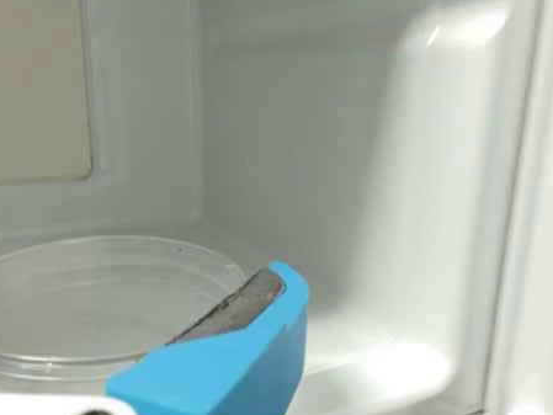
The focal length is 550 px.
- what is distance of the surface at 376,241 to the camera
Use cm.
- ~26.3 centimetres
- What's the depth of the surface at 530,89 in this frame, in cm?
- ~19.1 centimetres
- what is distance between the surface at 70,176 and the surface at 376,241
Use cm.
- ~23.1 centimetres
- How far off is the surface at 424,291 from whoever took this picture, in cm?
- ~23.6 centimetres
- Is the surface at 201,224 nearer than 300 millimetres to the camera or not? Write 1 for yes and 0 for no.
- 0
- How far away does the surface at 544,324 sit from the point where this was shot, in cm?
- ~19.1 centimetres
